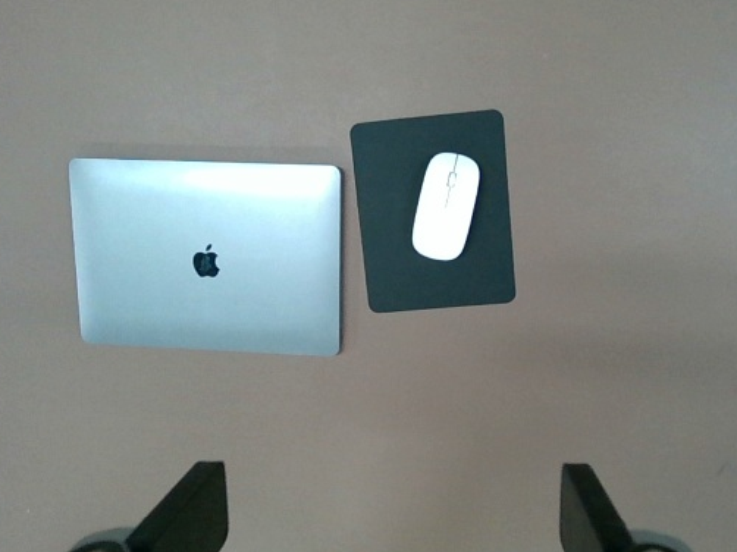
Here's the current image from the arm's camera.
Q1. From the camera's view, is the claim 'the white mouse is not left of the silver laptop' mistaken?
A1. No

Q2. Which side edge of the image does the silver laptop manage to be nearer to than the white mouse, right or left?
A2. Left

Q3. For a close-range photo scan at the same distance, which of the white mouse or the silver laptop would take fewer shots to cover completely?
A3. The white mouse

Q4. For a product photo, which of the white mouse or the silver laptop would fit in the smaller light tent?
A4. The white mouse

